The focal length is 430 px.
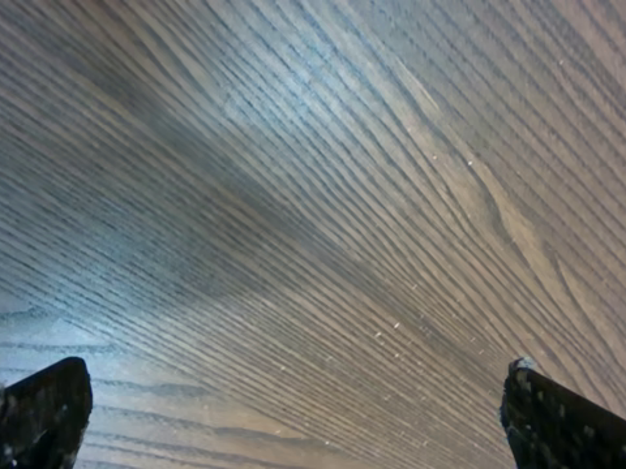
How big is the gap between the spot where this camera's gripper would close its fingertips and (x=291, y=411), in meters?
0.137

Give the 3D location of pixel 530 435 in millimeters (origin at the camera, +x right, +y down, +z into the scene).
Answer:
(44, 41, 86)

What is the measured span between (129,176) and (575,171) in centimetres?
21.0

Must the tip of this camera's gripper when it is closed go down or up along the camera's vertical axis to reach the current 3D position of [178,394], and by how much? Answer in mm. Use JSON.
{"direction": "down", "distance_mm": 40}

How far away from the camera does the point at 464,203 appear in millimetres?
203

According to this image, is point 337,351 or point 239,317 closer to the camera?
point 239,317

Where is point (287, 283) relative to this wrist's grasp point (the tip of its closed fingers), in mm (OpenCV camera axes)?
(-8, -12, 94)

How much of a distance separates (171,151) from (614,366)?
0.320m

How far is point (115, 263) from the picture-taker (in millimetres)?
162

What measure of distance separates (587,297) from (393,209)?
15.4cm

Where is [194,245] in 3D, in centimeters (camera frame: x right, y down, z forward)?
(-4.8, 0.4, 16.9)

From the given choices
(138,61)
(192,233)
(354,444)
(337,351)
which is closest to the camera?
(138,61)

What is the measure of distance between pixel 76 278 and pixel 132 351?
4.0cm

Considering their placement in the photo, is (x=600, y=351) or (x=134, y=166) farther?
(x=600, y=351)

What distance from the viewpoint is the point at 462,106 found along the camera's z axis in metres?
0.183

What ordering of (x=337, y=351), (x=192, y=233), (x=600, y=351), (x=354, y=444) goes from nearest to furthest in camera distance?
(x=192, y=233), (x=337, y=351), (x=354, y=444), (x=600, y=351)

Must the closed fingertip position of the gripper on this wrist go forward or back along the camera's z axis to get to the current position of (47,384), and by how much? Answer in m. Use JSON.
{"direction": "back", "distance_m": 0.017}

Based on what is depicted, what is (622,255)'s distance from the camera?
0.829 feet

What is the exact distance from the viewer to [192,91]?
5.82 inches

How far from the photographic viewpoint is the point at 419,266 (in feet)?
0.685

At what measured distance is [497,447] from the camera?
0.289 metres

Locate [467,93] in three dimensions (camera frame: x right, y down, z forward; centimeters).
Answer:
(6.6, -6.0, 18.1)

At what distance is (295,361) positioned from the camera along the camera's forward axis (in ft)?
0.681

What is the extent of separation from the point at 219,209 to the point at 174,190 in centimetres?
1.9

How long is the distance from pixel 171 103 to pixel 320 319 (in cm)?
11.6

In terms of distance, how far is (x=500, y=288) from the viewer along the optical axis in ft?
0.760

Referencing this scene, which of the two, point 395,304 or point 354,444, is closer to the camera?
point 395,304
